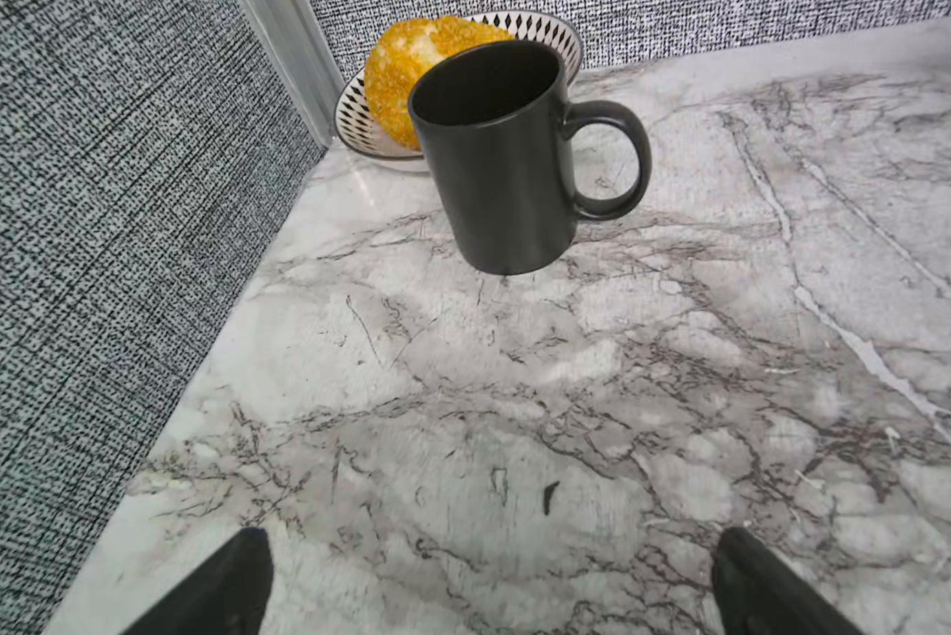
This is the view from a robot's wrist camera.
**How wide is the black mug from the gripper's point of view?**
around 10.2 centimeters

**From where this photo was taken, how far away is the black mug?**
around 22.7 centimeters

